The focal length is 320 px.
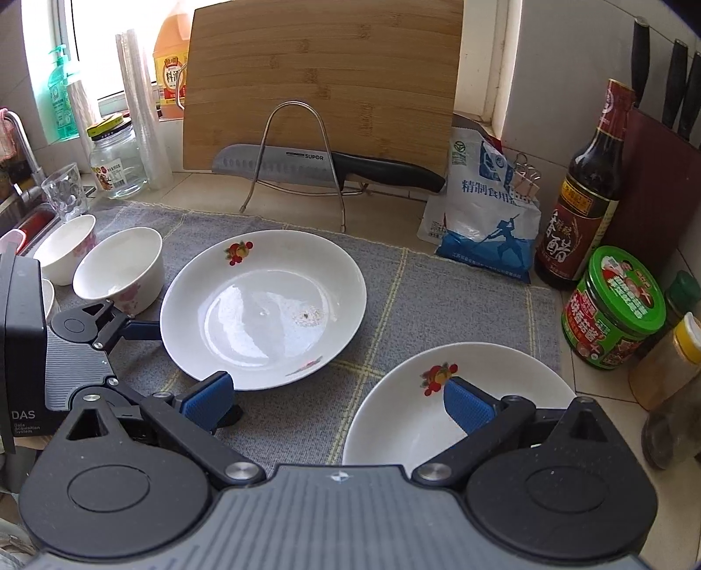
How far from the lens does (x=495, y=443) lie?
2.52 inches

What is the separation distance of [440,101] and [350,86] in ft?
0.327

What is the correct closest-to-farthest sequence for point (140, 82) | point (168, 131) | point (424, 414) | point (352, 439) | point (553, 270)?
point (352, 439), point (424, 414), point (553, 270), point (140, 82), point (168, 131)

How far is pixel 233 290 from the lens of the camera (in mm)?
303

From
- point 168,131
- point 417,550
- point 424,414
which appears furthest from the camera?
point 168,131

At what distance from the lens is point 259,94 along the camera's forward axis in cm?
32.6

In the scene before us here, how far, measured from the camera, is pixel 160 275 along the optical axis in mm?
285

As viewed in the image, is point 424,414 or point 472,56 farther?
point 472,56

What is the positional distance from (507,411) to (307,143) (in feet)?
1.123

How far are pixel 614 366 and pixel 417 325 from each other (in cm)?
20.8

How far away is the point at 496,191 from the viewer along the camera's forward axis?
0.307 meters

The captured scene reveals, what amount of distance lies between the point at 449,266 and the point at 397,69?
0.732ft

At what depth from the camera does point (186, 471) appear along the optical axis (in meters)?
0.052

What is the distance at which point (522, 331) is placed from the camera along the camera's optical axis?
270 mm

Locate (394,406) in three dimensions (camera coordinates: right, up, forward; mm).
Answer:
(36, -70, 203)

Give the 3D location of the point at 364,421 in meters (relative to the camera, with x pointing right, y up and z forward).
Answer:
(0.015, -0.074, 0.187)

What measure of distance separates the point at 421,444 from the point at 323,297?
0.151 meters

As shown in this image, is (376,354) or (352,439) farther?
(376,354)

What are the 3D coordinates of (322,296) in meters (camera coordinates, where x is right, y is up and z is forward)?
(-0.015, 0.002, 0.292)

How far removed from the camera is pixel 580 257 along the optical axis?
268 mm

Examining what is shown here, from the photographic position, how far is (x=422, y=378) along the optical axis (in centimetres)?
21.3

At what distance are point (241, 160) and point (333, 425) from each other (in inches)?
12.68
